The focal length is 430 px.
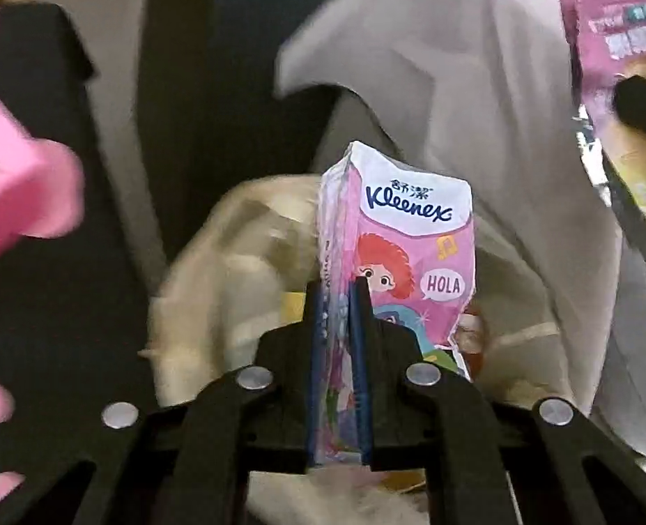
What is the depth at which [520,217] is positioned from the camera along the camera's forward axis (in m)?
0.292

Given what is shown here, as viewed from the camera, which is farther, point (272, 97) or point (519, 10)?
point (272, 97)

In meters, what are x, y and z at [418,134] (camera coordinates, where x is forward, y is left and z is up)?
(0.340, -0.080, 0.106)

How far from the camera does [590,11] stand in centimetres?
10.9

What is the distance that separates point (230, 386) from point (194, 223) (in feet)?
1.709

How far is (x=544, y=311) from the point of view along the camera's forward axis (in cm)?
26.9

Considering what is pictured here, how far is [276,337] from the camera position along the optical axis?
10.2 cm

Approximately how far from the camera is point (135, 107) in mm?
885

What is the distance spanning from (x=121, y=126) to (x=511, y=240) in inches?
39.03

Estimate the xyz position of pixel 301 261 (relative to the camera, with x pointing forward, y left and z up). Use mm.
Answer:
(246, 12, 1)

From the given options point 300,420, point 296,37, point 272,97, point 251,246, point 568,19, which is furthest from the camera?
point 272,97

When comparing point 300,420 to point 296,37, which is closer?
point 300,420

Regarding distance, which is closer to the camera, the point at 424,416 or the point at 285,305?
the point at 424,416

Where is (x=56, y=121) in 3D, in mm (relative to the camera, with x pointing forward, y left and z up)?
(235, 180, 86)

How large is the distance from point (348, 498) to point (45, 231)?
198 mm

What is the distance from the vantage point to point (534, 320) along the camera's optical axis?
270 millimetres

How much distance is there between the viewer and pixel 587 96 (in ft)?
0.402

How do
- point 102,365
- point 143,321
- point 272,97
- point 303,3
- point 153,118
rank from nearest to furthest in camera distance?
point 102,365 → point 143,321 → point 303,3 → point 272,97 → point 153,118

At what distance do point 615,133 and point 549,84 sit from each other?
0.149 m

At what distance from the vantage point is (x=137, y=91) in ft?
2.765

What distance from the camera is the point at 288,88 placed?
42.4cm

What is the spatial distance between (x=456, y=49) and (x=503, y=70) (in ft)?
0.167

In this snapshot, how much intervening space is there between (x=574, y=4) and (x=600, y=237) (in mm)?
173
